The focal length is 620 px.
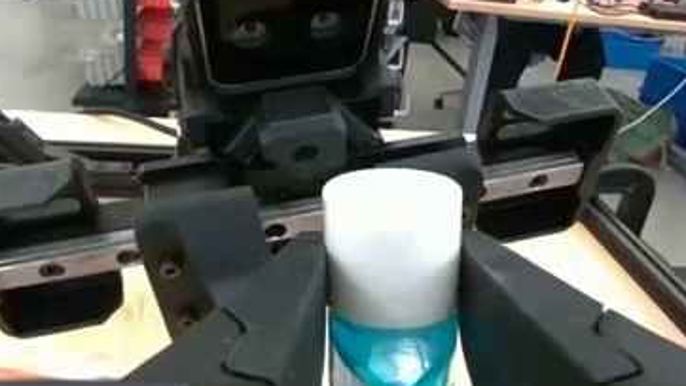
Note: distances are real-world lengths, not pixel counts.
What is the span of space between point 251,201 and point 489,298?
7.4 cm

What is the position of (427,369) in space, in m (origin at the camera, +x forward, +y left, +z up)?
(0.096, -0.013, -0.027)

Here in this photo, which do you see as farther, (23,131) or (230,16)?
(23,131)

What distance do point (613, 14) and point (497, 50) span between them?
45.1cm

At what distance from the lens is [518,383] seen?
0.078 meters

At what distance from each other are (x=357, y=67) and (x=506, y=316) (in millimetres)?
103

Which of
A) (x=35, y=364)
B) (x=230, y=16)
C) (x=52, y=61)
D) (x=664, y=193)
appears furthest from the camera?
(x=52, y=61)

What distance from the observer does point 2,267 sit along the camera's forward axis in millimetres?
156

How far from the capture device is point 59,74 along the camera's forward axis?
2.872 metres

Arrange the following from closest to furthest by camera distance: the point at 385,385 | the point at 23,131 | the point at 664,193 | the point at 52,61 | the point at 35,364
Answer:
the point at 385,385
the point at 35,364
the point at 23,131
the point at 664,193
the point at 52,61

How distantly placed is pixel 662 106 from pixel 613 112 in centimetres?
313.5

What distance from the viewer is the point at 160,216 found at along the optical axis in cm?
14.4

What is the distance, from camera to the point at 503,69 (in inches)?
98.41

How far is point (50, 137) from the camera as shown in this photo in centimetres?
60.6

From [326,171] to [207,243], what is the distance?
4.2 centimetres

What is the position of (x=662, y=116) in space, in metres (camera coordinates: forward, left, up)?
(2.849, -1.480, 0.360)

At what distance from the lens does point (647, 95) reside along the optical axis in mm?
3146

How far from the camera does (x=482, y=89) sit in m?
2.500

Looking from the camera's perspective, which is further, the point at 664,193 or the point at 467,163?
the point at 664,193

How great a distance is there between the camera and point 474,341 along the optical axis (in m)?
0.094

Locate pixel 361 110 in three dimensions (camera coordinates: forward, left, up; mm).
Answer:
(174, -5, 24)

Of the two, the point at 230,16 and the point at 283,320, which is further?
the point at 230,16

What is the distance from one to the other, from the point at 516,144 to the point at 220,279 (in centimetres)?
9.4
